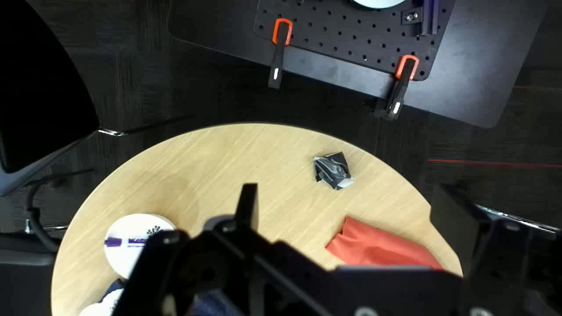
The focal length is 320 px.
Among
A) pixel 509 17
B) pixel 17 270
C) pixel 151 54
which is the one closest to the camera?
pixel 509 17

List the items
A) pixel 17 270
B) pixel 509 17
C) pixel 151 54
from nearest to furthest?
pixel 509 17 < pixel 17 270 < pixel 151 54

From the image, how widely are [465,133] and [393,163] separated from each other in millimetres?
336

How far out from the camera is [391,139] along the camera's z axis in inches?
56.21

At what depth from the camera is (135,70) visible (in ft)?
4.292

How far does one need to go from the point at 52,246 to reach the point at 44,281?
111mm

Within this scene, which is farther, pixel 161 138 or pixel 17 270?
pixel 161 138

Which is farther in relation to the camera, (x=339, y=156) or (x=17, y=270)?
(x=17, y=270)

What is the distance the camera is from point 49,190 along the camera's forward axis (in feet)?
4.696

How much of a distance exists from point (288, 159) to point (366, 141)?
880 mm

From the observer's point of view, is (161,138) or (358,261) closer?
(358,261)

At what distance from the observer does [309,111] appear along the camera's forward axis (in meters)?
1.383

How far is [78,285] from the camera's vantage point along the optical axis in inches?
26.12

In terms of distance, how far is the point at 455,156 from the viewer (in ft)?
4.766

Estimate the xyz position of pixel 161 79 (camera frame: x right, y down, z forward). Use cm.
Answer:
(-50.0, -32.7, 132.1)

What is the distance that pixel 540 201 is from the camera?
1.511 metres

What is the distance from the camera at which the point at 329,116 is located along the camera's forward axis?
139.2 centimetres

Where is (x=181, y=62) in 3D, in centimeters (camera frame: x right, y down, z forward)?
(-41.4, -39.1, 130.6)

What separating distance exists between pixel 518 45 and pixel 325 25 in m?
0.350

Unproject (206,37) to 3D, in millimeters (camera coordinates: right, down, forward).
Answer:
(-138, -218, 578)

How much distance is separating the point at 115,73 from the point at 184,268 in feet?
4.672

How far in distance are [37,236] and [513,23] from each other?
50.66 inches

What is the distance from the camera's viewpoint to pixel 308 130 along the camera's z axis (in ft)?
2.005
